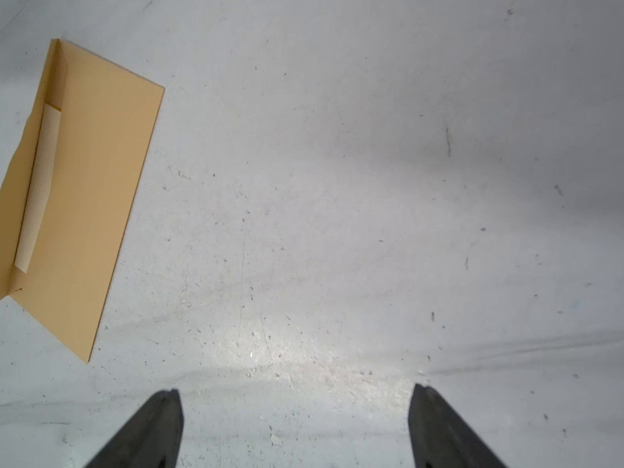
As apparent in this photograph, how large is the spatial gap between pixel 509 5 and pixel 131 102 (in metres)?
0.23

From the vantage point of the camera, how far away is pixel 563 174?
16.0 centimetres

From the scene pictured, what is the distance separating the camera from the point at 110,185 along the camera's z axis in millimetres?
242

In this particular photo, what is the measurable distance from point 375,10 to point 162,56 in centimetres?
14.2

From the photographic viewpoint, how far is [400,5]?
0.17 m

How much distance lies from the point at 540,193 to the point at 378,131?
0.268 ft

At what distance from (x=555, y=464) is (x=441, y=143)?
15.6cm

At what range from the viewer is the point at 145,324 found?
0.806 ft

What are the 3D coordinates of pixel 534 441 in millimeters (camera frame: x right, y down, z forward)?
(109, 95, 176)

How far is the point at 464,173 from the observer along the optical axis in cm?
17.2

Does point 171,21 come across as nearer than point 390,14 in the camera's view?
No

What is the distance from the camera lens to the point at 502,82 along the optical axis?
0.536ft

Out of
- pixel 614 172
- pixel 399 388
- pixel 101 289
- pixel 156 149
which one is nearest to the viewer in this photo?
pixel 614 172

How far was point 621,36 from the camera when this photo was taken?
149 millimetres

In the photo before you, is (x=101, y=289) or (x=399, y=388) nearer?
(x=399, y=388)

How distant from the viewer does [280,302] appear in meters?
0.21

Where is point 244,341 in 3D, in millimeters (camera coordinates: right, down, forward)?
(-45, 66, 222)
